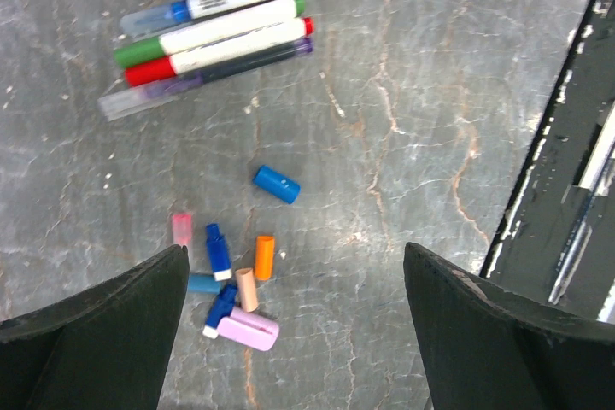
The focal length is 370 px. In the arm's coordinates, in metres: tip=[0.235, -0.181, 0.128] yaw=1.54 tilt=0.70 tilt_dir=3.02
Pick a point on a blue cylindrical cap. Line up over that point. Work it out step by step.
Blue cylindrical cap: at (277, 184)
Where the gripper would land: (283, 204)
Gap right in the image ≈ -0.004 m
Gap up in the image ≈ 0.014 m
Image right, in the arm's axes = (cos(yaw), sin(yaw)) = (cos(1.54), sin(1.54)) = (0.031, 1.000)
Image up, in the arm's axes = (-sin(yaw), cos(yaw)) = (-1.000, 0.031)
Move = gap right · image right + gap up · image up = -0.004 · (0.031, 1.000) + 0.014 · (-1.000, 0.031) = (-0.014, -0.004) m
New position = tip + move = (0.235, -0.181) + (-0.014, -0.004) = (0.221, -0.185) m
Length of the move = √((-0.014)² + (-0.004)²) = 0.015 m
Lined up to begin with (within 0.02 m)? 0.015 < 0.02, so yes
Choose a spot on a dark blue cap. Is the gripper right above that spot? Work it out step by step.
Dark blue cap: at (225, 302)
Where the gripper would land: (283, 204)
Gap right in the image ≈ -0.043 m
Gap up in the image ≈ -0.072 m
Image right, in the arm's axes = (cos(yaw), sin(yaw)) = (cos(1.54), sin(1.54)) = (0.031, 1.000)
Image up, in the arm's axes = (-sin(yaw), cos(yaw)) = (-1.000, 0.031)
Move = gap right · image right + gap up · image up = -0.043 · (0.031, 1.000) + (-0.072) · (-1.000, 0.031) = (0.071, -0.045) m
New position = tip + move = (0.235, -0.181) + (0.071, -0.045) = (0.306, -0.226) m
Length of the move = √(0.071² + (-0.045)²) = 0.084 m
Lined up (within 0.02 m)? 0.084 ≥ 0.02, so no
